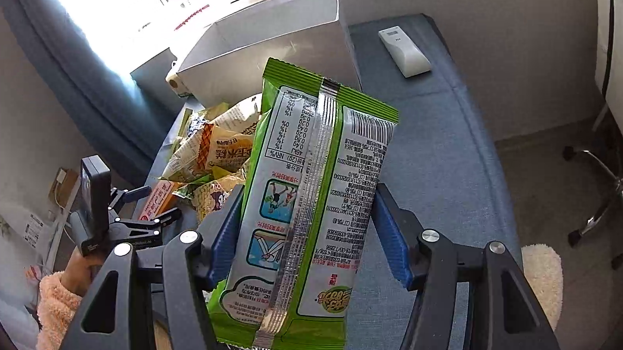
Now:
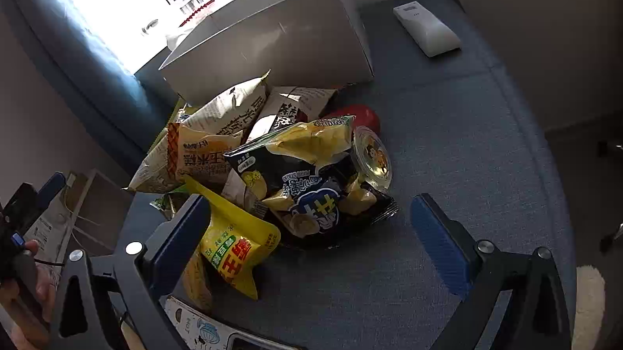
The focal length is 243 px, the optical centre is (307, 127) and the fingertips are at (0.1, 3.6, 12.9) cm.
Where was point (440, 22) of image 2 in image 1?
[417, 49]
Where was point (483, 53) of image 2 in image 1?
[449, 76]
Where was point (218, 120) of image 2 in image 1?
[242, 122]
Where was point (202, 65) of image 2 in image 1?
[216, 72]
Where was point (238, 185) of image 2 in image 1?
[264, 177]
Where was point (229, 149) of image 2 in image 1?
[253, 146]
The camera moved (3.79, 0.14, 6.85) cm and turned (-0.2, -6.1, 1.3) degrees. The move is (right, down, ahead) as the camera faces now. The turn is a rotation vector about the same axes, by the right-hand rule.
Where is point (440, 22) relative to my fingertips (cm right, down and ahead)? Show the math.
In image 1: (417, 49)
Lens distortion: too large to triangulate
Depth: about 22.5 cm
Right of the camera: about 15.0 cm
Down from the camera: about -11.8 cm
Offset = (right, down, depth) - fingertips = (15.0, -11.8, 22.5) - (0.1, 3.6, 12.9) = (14.9, -15.4, 9.6) cm
Is that point where the fingertips would close? no
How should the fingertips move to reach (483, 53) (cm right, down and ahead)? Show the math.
In image 1: (449, 76)
Lens distortion: too large to triangulate
Depth: about 20.3 cm
Right of the camera: about 19.0 cm
Down from the camera: about -8.0 cm
Offset = (right, down, depth) - fingertips = (19.0, -8.0, 20.3) - (0.1, 3.6, 12.9) = (18.9, -11.6, 7.4) cm
Is that point where the fingertips would close? no
